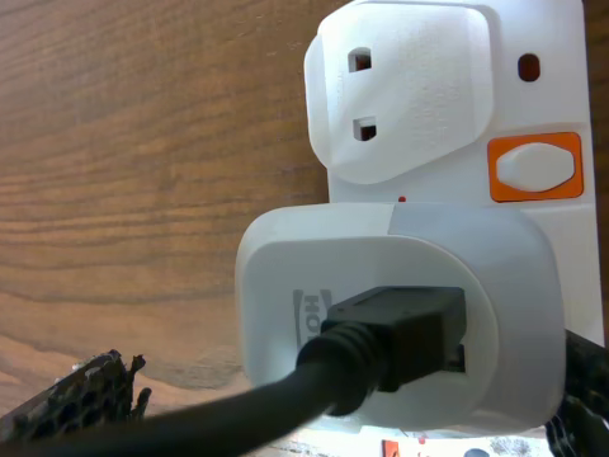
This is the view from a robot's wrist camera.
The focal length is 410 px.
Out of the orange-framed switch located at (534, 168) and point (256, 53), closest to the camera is the orange-framed switch located at (534, 168).
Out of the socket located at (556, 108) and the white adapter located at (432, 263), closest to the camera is the white adapter.
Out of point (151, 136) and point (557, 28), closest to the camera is point (557, 28).
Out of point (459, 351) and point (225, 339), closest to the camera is point (459, 351).
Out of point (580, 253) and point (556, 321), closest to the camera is point (556, 321).
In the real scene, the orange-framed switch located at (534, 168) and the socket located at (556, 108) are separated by 15 millimeters, point to point.
